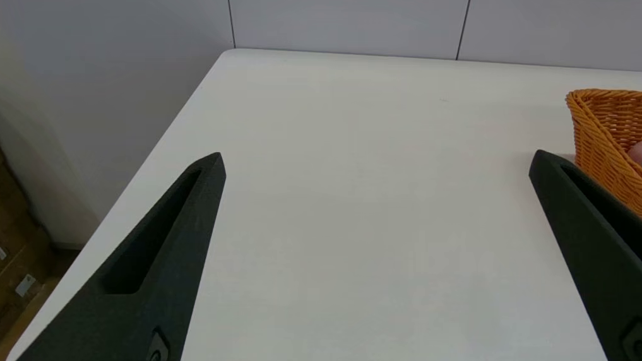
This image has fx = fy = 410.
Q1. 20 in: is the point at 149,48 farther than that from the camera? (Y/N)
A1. Y

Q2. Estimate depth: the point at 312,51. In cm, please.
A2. 69.5 cm

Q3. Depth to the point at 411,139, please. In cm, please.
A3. 50.4 cm

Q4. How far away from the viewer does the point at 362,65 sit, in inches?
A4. 25.9 in

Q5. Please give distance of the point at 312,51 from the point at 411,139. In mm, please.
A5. 285 mm

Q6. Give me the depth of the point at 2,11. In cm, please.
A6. 70.4 cm

